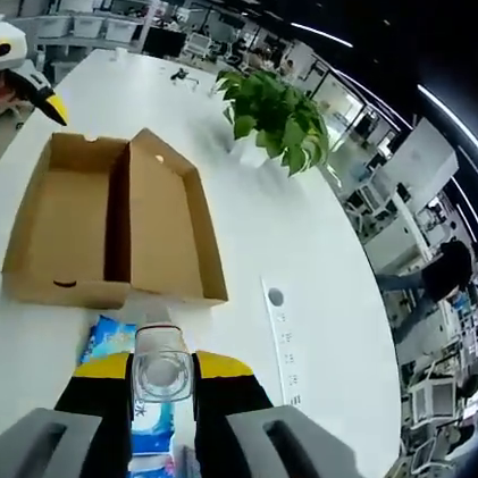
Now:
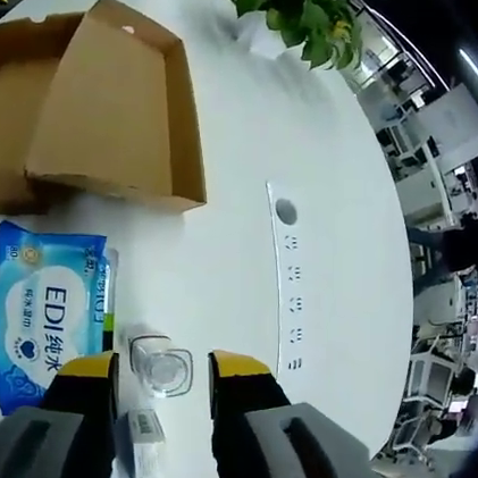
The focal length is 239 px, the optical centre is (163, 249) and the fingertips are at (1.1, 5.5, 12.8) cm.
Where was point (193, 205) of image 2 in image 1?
[218, 302]
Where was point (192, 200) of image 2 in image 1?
[218, 299]
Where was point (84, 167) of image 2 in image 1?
[159, 281]
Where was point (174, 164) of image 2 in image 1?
[202, 272]
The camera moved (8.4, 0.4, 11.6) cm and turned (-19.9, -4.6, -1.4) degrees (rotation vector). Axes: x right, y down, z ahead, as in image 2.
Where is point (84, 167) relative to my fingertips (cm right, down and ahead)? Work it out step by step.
Match in image 1: (159, 281)
Lens distortion: small
Corrected for the turn = (159, 281) rotated by (19.9, 4.6, 1.4) degrees = (179, 197)
Parallax in x = 179 − 84 = 95 px
Pixels from centre = 179 − 163 = 16 px
Depth = (focal length × move right − pixels from centre × move ahead) ÷ parallax = (239 × 8.4 − 16 × 11.6) ÷ 95 = (2007.6 − 185.6) ÷ 95 = 1822 ÷ 95 = 19.2 cm
Right of the camera ≈ -6.9 cm
Down from the camera ≈ -7.1 cm
Offset = (right, down, depth) − fingertips = (-6.9, -7.1, 19.2) − (1.1, 5.5, 12.8) = (-8.0, -12.6, 6.4) cm
Between the fingers? no
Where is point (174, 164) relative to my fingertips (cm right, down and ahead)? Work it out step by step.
Match in image 1: (202, 272)
Lens distortion: small
Corrected for the turn = (202, 272) rotated by (19.9, 4.6, 1.4) degrees = (224, 189)
Parallax in x = 224 − 174 = 50 px
Pixels from centre = 224 − 163 = 61 px
Depth = (focal length × move right − pixels from centre × move ahead) ÷ parallax = (239 × 8.4 − 61 × 11.6) ÷ 50 = (2007.6 − 707.6) ÷ 50 = 1300 ÷ 50 = 26.0 cm
Right of the camera ≈ 1.2 cm
Down from the camera ≈ -9.7 cm
Offset = (right, down, depth) − fingertips = (1.2, -9.7, 26.0) − (1.1, 5.5, 12.8) = (0.1, -15.2, 13.2) cm
Between the fingers? no
